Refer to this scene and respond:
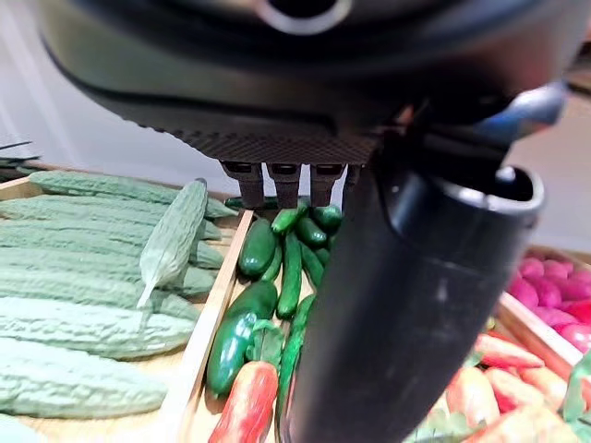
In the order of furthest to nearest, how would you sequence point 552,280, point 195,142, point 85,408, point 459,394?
point 552,280, point 459,394, point 85,408, point 195,142

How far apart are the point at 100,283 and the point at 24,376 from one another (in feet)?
0.337

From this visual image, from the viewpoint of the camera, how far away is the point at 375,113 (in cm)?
5.1

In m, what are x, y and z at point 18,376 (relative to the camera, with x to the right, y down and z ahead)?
(-0.194, 0.098, 0.183)

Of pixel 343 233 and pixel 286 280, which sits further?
pixel 286 280

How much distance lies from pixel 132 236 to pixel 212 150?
1.210ft

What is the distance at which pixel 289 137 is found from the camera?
6.5 centimetres

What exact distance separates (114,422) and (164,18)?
9.82 inches

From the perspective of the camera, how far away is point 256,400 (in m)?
0.209

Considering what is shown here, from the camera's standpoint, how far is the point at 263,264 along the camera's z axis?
14.89 inches

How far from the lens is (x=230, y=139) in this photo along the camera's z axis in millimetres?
70

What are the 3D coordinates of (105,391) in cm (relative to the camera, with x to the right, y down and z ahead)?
(-14.1, 11.3, 19.5)

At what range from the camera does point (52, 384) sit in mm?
186

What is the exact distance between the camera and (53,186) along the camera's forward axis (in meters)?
0.448

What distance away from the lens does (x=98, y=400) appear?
0.191 meters

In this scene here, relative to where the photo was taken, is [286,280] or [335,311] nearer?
[335,311]

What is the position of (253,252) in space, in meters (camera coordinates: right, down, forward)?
(-0.074, 0.031, 0.380)

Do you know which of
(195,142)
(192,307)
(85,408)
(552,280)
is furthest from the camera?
(552,280)

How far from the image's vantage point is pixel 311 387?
0.070 meters

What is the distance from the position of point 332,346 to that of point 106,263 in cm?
34.3

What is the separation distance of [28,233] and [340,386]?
443mm

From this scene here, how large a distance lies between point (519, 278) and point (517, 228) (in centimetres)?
55.3

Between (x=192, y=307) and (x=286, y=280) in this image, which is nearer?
(x=192, y=307)
